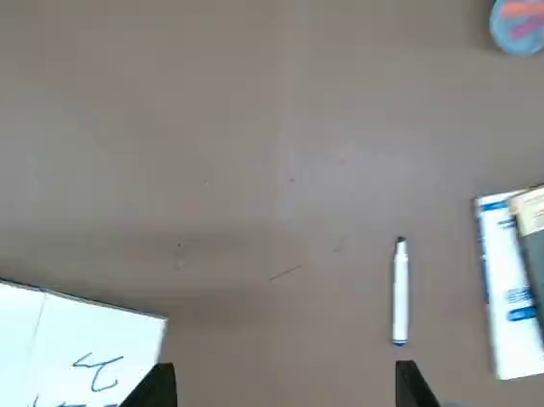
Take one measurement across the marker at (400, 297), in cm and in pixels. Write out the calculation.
Physical size ≈ 13.5 cm
Endpoints: (400, 344), (401, 238)
Size in pixels = sqrt((401 - 400)^2 + (344 - 238)^2) = 106 px
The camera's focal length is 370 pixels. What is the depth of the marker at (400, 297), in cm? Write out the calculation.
Distance = focal length * physical size / size in pixels = 370 * 13.5 / 106 = 47.1 cm
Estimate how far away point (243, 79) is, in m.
0.44
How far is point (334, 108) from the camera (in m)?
0.45
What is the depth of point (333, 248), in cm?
46.0
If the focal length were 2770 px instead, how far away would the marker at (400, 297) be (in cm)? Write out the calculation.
Distance = focal length * physical size / size in pixels = 2770 * 13.5 / 106 = 352.8 cm
